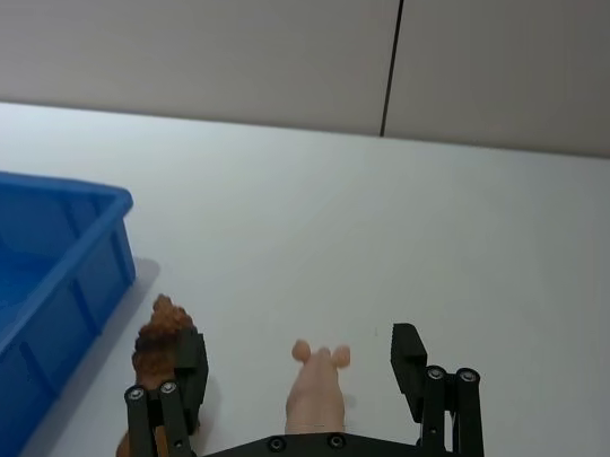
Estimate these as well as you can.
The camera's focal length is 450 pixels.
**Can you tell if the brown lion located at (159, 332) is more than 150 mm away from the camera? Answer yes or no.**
yes

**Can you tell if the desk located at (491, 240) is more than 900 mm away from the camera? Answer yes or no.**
no

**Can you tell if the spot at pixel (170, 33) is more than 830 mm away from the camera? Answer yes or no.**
no

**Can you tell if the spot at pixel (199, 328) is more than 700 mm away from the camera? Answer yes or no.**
no

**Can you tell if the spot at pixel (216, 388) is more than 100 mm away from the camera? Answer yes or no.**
yes

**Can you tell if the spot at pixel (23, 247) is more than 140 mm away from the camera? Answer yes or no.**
yes

